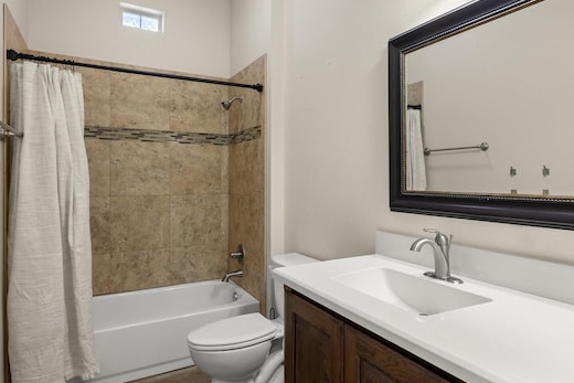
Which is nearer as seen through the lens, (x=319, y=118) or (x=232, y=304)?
(x=319, y=118)

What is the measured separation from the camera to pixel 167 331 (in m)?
2.50

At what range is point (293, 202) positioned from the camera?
8.01 feet

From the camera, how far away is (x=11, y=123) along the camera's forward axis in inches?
80.1

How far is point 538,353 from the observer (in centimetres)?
68

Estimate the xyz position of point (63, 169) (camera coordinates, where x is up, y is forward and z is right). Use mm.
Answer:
(123, 2110, -1213)

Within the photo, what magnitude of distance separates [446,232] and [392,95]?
23.9 inches

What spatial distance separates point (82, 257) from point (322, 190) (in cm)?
139

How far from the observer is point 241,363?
1.79 metres

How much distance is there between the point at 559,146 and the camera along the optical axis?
100 centimetres

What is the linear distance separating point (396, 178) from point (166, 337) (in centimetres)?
186

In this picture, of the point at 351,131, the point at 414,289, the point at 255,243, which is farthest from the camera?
the point at 255,243

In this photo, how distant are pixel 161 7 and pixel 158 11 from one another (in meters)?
0.05

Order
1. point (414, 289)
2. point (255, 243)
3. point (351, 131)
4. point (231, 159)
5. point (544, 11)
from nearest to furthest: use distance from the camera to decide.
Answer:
point (544, 11), point (414, 289), point (351, 131), point (255, 243), point (231, 159)

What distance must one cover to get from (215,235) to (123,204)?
2.52 feet

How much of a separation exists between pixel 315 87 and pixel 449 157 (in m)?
1.03

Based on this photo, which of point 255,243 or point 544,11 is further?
point 255,243

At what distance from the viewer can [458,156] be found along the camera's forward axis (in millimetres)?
1303

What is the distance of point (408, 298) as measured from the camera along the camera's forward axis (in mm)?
1308

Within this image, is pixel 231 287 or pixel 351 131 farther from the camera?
pixel 231 287

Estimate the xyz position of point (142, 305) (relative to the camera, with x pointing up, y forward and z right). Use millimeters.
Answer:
(-865, 2953, -1092)

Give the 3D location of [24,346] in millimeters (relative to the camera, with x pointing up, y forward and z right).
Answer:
(-773, 1991, -1310)

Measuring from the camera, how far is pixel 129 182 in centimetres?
298
